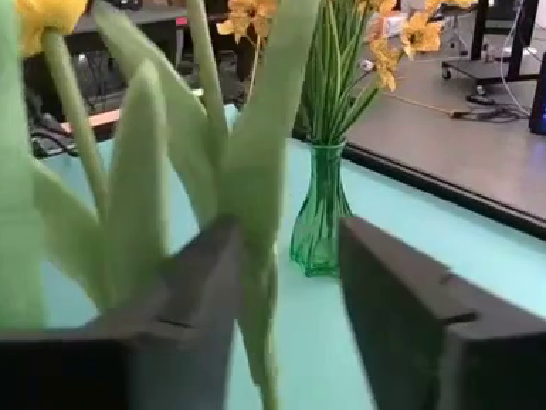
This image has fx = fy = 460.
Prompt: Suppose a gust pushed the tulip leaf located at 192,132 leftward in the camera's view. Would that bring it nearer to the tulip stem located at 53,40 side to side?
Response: yes

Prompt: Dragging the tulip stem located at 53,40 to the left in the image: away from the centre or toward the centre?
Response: away from the centre

